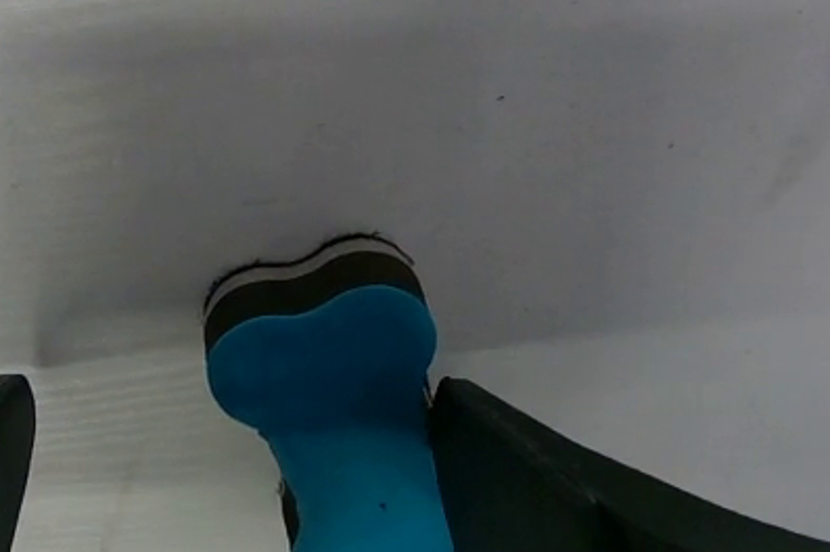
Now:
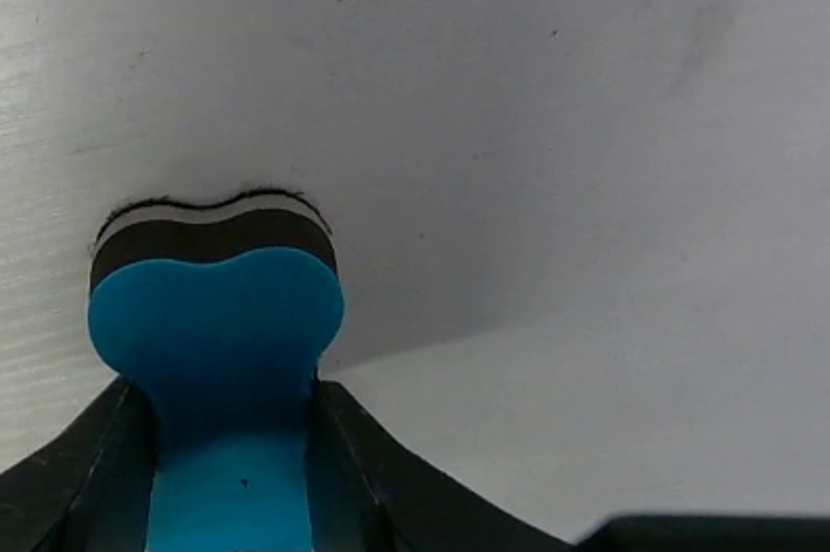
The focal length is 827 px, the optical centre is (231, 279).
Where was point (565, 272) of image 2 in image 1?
[641, 354]
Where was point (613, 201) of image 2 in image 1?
[694, 295]
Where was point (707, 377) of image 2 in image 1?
[748, 463]
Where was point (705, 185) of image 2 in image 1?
[774, 289]
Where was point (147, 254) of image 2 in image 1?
moved
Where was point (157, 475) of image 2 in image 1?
moved
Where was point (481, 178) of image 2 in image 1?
[586, 263]
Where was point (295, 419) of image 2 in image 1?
moved
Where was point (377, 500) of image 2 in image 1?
on the gripper
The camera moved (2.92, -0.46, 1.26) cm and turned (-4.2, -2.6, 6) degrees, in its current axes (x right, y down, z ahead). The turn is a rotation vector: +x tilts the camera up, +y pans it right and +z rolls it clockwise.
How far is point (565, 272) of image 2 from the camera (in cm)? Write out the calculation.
Match in image 1: (641, 354)
Lens distortion: small
Without the rotation = (641, 354) rotated by (4.2, 2.6, -6) degrees = (690, 248)
Shift in x = 690 - 565 = 125 px
Pixels from centre = 690 - 231 = 459 px
Depth = (focal length × move right - pixels from centre × move ahead) / shift = (827 × 2.92 - 459 × 1.26) / 125 = (2414.84 - 578.34) / 125 = 1836.5 / 125 = 14.7 cm
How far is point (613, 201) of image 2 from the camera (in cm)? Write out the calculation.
Match in image 1: (694, 295)
Lens distortion: small
Without the rotation = (694, 295) rotated by (4.2, 2.6, -6) degrees = (742, 182)
Shift in x = 742 - 613 = 129 px
Pixels from centre = 742 - 231 = 511 px
Depth = (focal length × move right - pixels from centre × move ahead) / shift = (827 × 2.92 - 511 × 1.26) / 129 = (2414.84 - 643.86) / 129 = 1770.98 / 129 = 13.7 cm
